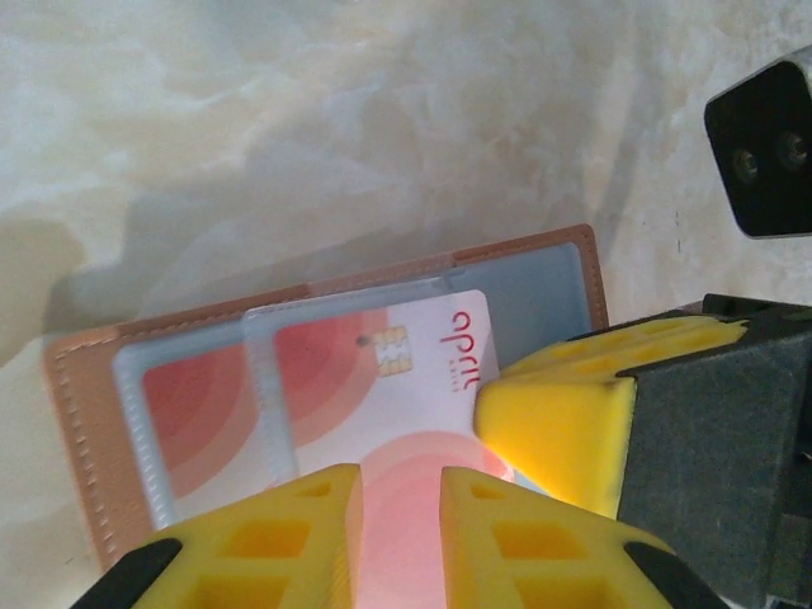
Operator: Would nudging the camera leftward bring the card holder at 539,284 closer to the middle of the view?
A) yes B) no
Robot: B) no
Operator: If the card holder at 539,284 were slid sideways to the farther side edge of the photo, which edge would it reach, right or left?
A) left B) right
Robot: A) left
